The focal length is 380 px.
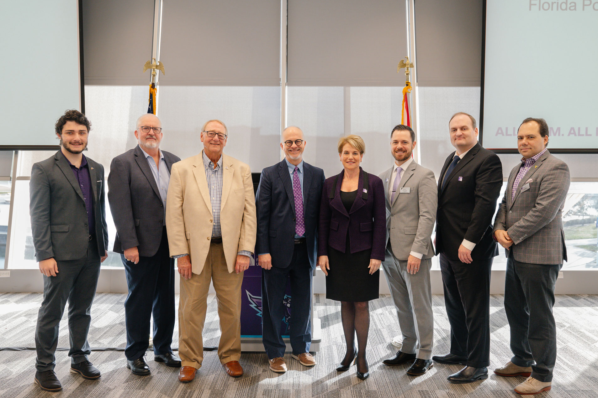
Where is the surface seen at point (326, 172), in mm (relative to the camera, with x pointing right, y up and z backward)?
(336, 316, -4603)

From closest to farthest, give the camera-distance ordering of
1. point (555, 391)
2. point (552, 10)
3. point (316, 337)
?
point (555, 391) → point (316, 337) → point (552, 10)

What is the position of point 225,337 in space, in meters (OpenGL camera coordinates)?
(-0.53, -0.99, -2.74)

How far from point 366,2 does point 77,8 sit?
329 centimetres

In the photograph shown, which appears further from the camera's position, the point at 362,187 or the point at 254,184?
the point at 254,184

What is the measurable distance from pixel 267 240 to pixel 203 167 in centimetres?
67

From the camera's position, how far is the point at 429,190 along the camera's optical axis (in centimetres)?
259

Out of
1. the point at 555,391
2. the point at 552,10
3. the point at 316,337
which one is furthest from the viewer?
the point at 552,10

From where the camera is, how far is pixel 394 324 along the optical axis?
146 inches

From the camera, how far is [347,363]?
2705 mm

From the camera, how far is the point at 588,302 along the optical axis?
4.30 metres

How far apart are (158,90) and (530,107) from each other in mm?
4336

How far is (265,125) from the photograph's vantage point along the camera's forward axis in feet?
15.1

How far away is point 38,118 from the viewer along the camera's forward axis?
4.41 meters

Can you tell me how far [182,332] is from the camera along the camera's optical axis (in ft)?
8.65

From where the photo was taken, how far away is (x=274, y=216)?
105 inches

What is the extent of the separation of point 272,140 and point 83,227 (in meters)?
2.52

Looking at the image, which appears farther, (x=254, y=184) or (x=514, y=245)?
(x=254, y=184)

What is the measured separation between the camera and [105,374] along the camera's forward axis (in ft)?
8.78

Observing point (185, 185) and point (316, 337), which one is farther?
point (316, 337)

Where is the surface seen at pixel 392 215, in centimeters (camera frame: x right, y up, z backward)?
(66, -12, -269)

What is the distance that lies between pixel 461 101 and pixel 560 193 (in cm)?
256

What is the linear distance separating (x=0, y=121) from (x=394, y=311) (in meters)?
4.92
